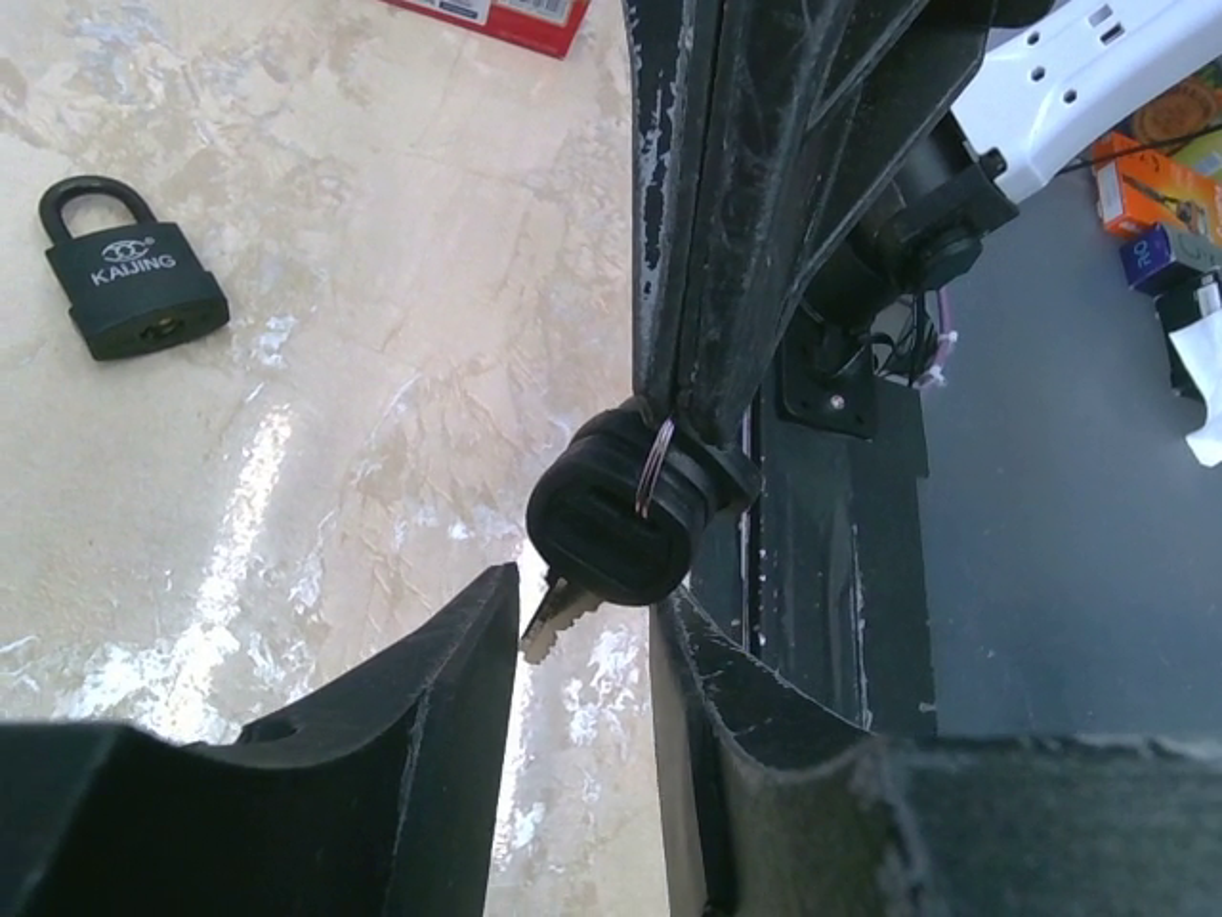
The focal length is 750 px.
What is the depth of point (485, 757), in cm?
10.1
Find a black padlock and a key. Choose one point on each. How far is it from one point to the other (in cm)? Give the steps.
Black padlock: at (142, 295), depth ≈ 30.8 cm
Key: at (566, 600), depth ≈ 12.6 cm
Offset in the image plane ≈ 21.3 cm
Depth offset = 30.8 − 12.6 = 18.2 cm
Total distance = √(offset in the image plane² + depth offset²) = √(21.3² + 18.2²) = 28.0 cm
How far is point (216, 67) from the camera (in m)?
0.40
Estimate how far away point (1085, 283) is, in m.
0.64
